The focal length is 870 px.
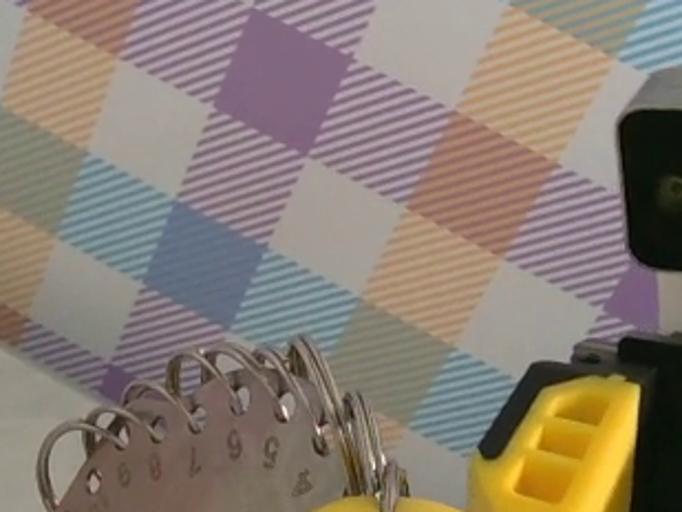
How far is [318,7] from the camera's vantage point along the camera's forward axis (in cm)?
65.6

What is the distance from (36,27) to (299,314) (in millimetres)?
323

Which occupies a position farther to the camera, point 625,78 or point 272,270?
point 272,270

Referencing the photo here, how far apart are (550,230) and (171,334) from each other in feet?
1.132

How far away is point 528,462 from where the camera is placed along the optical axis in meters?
0.170

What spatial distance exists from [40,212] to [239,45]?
0.244 metres

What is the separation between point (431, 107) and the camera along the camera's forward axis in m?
0.660

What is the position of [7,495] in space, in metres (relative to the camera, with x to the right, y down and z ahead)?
(-0.229, 0.164, 0.612)

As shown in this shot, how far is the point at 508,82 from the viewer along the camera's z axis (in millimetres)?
639

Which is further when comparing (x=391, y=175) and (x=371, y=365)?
(x=371, y=365)

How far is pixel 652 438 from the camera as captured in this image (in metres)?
0.203

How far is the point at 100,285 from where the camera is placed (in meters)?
0.784

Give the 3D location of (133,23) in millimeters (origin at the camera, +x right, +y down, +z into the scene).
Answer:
(-166, -188, 698)

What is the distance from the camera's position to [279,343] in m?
0.757

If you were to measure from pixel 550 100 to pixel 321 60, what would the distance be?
0.178 meters

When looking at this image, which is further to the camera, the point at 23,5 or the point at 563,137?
the point at 23,5

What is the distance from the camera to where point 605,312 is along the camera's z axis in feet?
2.221
